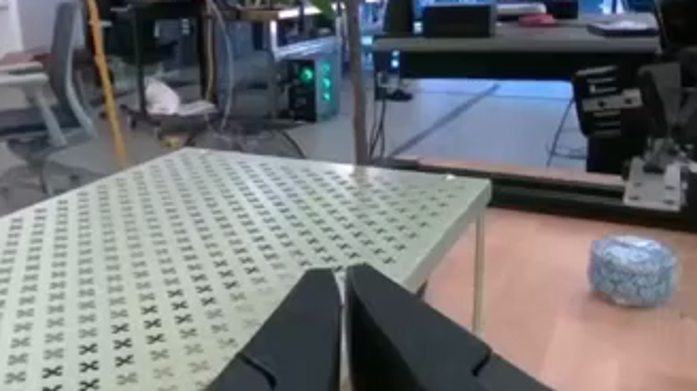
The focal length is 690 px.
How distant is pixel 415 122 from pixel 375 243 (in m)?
3.50

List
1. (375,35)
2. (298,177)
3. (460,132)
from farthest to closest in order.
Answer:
(460,132) > (375,35) > (298,177)

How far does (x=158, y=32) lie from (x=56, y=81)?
5.959 ft

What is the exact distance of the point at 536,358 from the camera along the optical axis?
0.49m

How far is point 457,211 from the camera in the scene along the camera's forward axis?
1.174 ft

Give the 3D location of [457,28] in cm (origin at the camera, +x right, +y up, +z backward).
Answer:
(17.8, 27.9, -116.6)

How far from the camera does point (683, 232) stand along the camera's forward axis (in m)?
0.71

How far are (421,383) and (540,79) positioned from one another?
1105 mm

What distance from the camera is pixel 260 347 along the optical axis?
0.252 feet

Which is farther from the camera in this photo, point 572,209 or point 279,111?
point 279,111

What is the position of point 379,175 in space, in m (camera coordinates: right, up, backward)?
(0.017, 0.012, -0.419)

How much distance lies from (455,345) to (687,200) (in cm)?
72.3

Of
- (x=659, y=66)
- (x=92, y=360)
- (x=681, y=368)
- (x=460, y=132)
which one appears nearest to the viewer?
(x=92, y=360)

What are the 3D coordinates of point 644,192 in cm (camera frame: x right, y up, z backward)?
(31.2, 0.4, -77.1)

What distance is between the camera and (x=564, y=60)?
108.8cm

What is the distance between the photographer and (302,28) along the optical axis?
15.889 ft

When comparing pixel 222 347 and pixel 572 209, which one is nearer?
pixel 222 347

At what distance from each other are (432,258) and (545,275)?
1.082 ft

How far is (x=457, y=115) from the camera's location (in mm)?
3939

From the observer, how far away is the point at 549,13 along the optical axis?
1.42 metres

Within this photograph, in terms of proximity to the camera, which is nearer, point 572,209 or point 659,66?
point 659,66

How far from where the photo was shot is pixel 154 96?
4772 millimetres

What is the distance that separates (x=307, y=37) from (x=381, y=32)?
3757 mm
